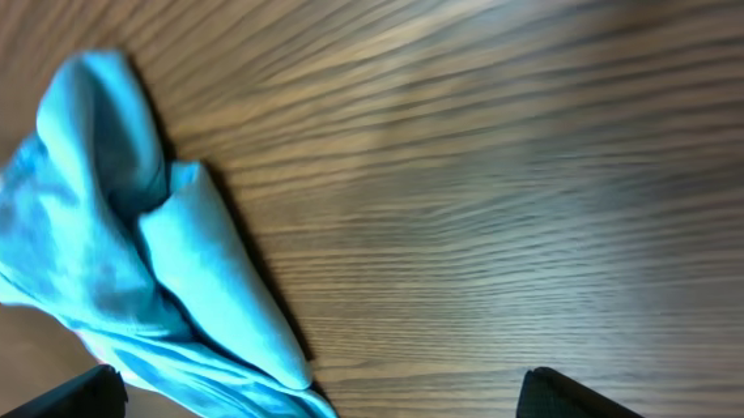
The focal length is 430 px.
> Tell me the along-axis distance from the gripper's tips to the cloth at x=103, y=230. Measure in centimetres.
approximately 11.5 centimeters
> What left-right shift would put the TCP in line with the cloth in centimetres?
left by 10.7 centimeters
